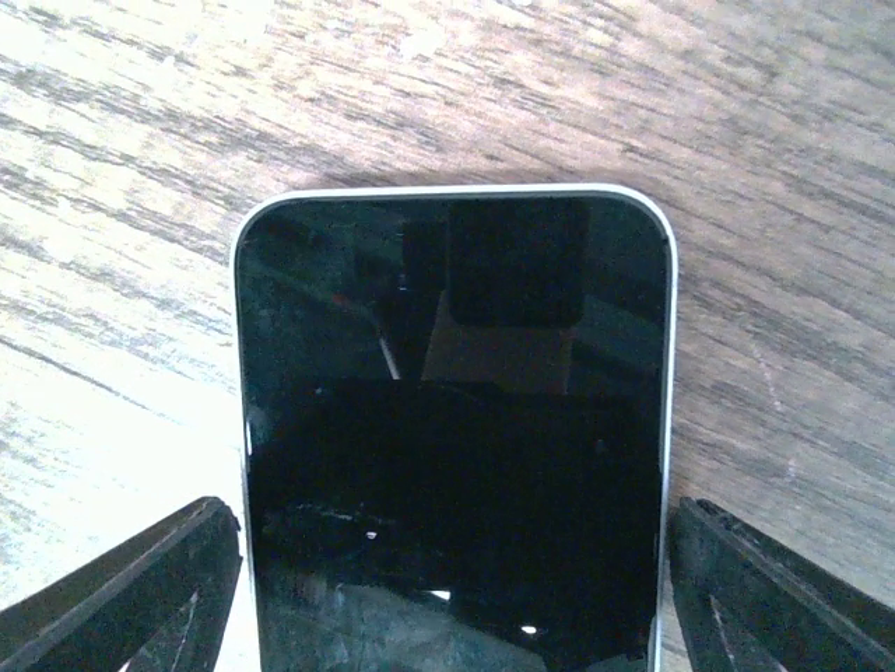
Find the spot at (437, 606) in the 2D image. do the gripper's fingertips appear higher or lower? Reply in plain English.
In the 2D image, the gripper's fingertips appear higher than the spot at (437, 606).
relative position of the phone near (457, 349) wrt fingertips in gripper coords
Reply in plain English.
The end effector reaches the phone near (457, 349) with its fingertips after moving 0.0 cm to the right, 3.3 cm up and 0.7 cm forward.
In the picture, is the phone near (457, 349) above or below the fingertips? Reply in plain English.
The phone near (457, 349) appears above the fingertips in the picture.
